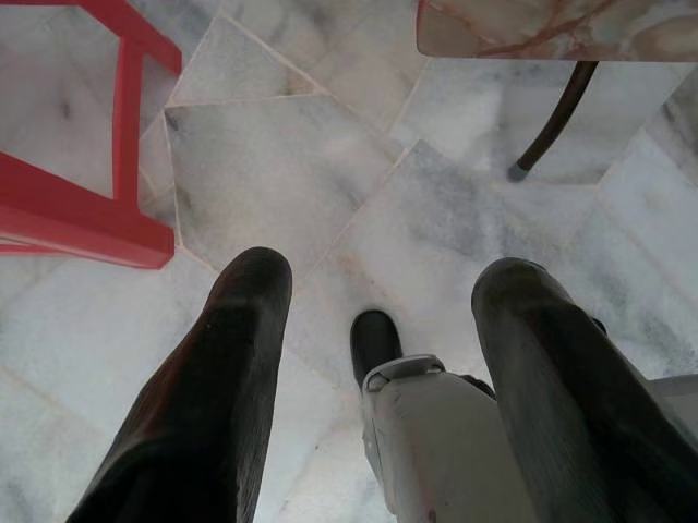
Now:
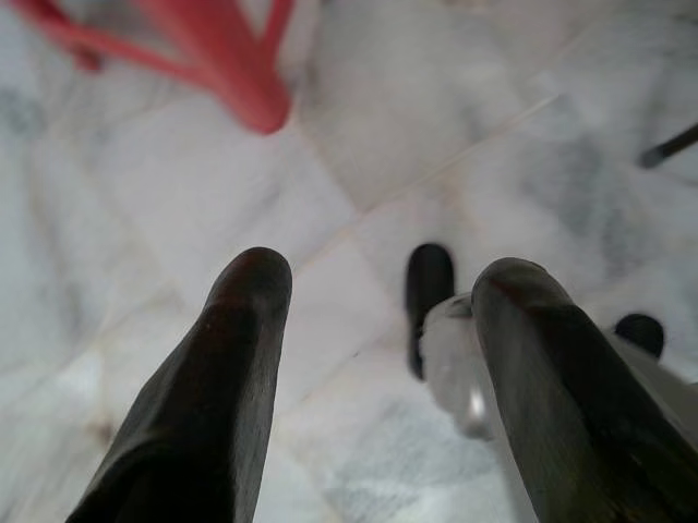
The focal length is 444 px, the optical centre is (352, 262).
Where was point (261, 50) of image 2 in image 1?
[116, 206]
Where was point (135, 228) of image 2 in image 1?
[58, 401]
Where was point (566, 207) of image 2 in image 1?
[460, 239]
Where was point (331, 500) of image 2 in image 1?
out of view
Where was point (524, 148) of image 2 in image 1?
[402, 200]
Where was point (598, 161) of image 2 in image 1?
[472, 189]
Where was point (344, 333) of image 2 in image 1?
[297, 431]
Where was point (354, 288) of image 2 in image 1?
[293, 384]
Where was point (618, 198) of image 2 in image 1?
[503, 216]
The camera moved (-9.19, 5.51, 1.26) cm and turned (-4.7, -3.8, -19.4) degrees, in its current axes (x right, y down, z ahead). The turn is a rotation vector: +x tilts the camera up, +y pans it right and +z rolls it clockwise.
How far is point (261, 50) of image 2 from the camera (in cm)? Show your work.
In image 1: (116, 206)
Lens distortion: small
With the camera's turn undone = (116, 206) rotated by (4.7, 3.8, 19.4) degrees = (185, 101)
Shift in x = 185 - 261 = -76 px
Pixels from centre = 185 - 352 = -167 px
Depth = (focal length * move right - pixels from centre * move ahead) / shift = (444 * (-9.19) - (-167) * 1.26) / (-76) = (-4080.36 - (-210.42)) / (-76) = -3869.94 / (-76) = 50.9 cm
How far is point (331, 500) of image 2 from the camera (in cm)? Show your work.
In image 1: out of view, so can't triangulate
Depth ≈ 65.6 cm
